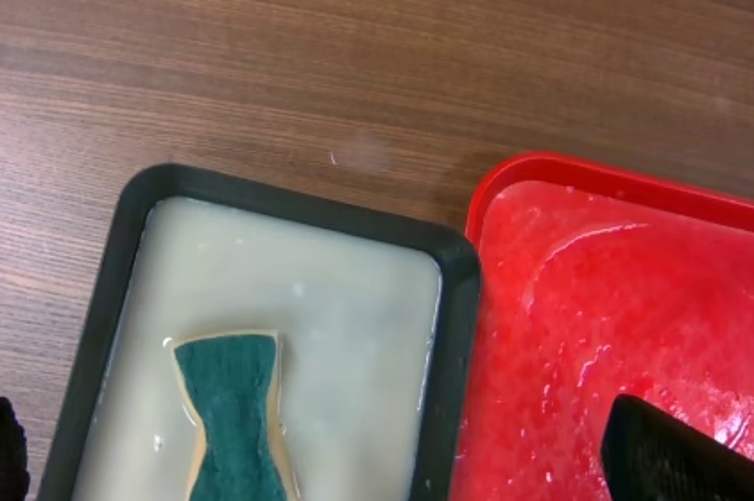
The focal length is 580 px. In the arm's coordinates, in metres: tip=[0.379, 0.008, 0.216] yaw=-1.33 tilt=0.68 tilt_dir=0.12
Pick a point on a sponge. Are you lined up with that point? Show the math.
Sponge: pixel (239, 487)
Spot straight below the gripper: (270, 375)
Gap right in the image ≈ -0.015 m
Gap up in the image ≈ -0.052 m
Image right, in the arm's axes = (cos(yaw), sin(yaw)) = (cos(-1.33), sin(-1.33)) = (0.238, -0.971)
Image up, in the arm's axes = (-sin(yaw), cos(yaw)) = (0.971, 0.238)
Move = gap right × image right + gap up × image up = -0.015 × (0.238, -0.971) + (-0.052) × (0.971, 0.238) = (-0.054, 0.002) m
Target = tip + move = (0.379, 0.008) + (-0.054, 0.002) = (0.325, 0.010) m
Length of the move = √((-0.054)² + 0.002²) = 0.054 m
Lined up (within 0.02 m)? 0.054 ≥ 0.02, so no
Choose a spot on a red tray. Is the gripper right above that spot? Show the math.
Red tray: pixel (677, 294)
Spot straight below the gripper: (270, 375)
Gap right in the image ≈ 0.243 m
Gap up in the image ≈ 0.047 m
Image right, in the arm's axes = (cos(yaw), sin(yaw)) = (cos(-1.33), sin(-1.33)) = (0.238, -0.971)
Image up, in the arm's axes = (-sin(yaw), cos(yaw)) = (0.971, 0.238)
Move = gap right × image right + gap up × image up = 0.243 × (0.238, -0.971) + 0.047 × (0.971, 0.238) = (0.103, -0.225) m
Target = tip + move = (0.379, 0.008) + (0.103, -0.225) = (0.482, -0.217) m
Length of the move = √(0.103² + (-0.225)²) = 0.247 m
Lined up (within 0.02 m)? 0.247 ≥ 0.02, so no
